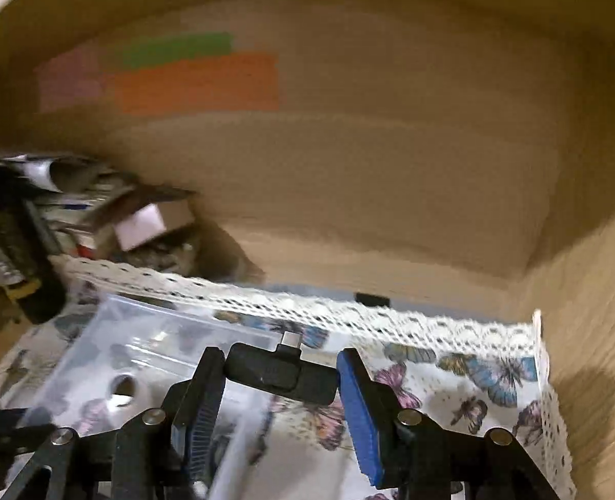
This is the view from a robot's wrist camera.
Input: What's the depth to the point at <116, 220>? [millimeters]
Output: It's 327 millimeters away.
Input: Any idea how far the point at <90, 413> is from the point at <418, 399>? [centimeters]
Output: 30.3 centimeters
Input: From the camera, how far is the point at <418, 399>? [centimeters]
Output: About 25.2 centimeters.
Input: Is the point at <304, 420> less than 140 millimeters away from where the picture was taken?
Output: No.
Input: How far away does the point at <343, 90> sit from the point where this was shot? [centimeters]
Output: 27.9 centimeters.
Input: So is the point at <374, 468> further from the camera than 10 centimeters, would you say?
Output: No.
